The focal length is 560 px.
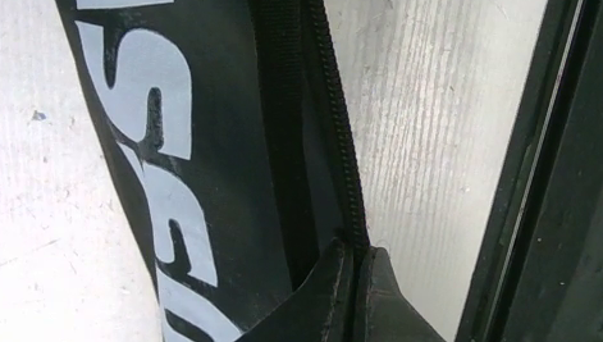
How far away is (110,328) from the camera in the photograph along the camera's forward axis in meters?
0.303

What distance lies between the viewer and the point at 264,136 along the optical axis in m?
0.143

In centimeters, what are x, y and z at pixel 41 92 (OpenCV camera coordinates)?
(-11.2, -3.4, 26.1)

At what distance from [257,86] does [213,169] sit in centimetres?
3.5

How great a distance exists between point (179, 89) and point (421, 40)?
0.132 meters

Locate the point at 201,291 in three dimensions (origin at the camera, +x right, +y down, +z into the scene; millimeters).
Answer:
(-32, 39, 184)

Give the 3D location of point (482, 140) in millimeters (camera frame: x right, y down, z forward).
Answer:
(93, -16, 275)

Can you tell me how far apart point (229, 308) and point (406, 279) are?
0.148m

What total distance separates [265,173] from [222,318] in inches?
2.33

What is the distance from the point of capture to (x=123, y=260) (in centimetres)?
29.0

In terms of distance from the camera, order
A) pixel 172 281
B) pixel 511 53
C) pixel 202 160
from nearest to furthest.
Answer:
pixel 202 160 < pixel 172 281 < pixel 511 53

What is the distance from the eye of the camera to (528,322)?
1.030ft

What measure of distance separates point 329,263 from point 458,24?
0.171m

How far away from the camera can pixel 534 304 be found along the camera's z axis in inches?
12.21

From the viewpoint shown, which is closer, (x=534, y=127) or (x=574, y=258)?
(x=534, y=127)

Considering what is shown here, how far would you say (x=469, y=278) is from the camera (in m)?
0.303

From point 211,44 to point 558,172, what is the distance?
20.9 centimetres

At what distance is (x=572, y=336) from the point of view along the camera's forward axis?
316mm

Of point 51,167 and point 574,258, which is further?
point 574,258

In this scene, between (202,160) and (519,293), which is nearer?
(202,160)

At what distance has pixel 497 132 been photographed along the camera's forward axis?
0.274 m

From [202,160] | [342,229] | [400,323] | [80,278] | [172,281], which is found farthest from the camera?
[80,278]

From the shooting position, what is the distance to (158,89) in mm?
175
